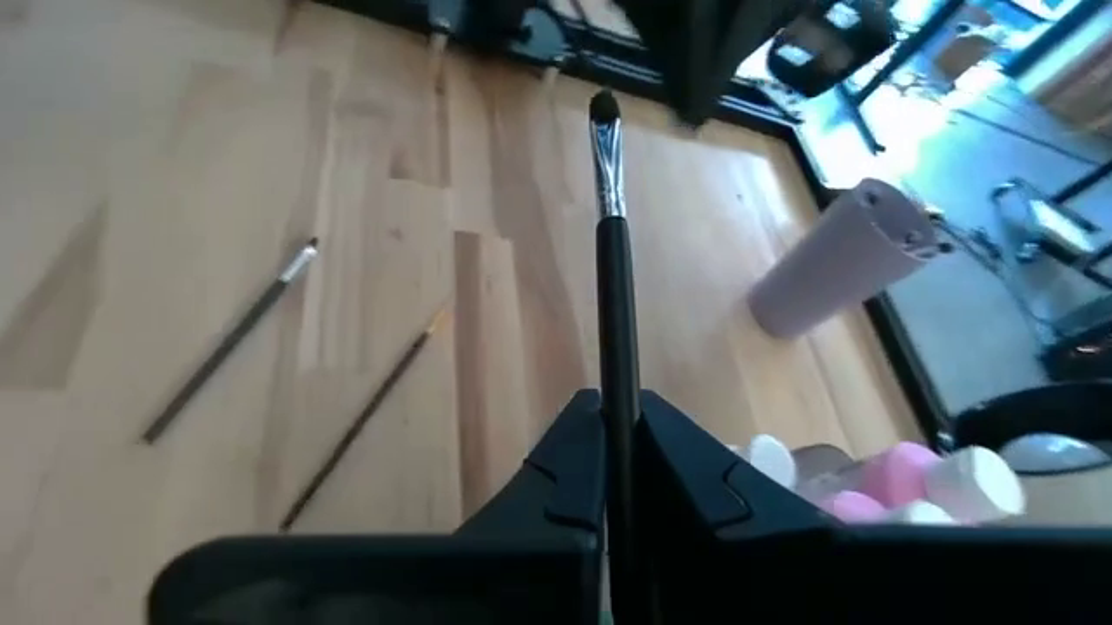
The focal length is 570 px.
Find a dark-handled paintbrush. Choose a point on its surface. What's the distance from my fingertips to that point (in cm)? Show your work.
Where the fingertips would meet: pixel (622, 408), depth: about 10.9 cm
Dark-handled paintbrush: pixel (306, 252), depth: about 33.7 cm
Ahead = object depth - fingertip depth = 33.7 - 10.9 = 22.8 cm
Right of the fingertips: about -16.8 cm
Down from the fingertips: about -5.4 cm
Total distance = sqrt(ahead^2 + right^2 + down^2) = sqrt(22.8^2 + (-16.8)^2 + (-5.4)^2) = 28.8 cm
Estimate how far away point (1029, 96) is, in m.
4.244
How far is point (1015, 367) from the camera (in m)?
2.264
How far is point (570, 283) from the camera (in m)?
0.412
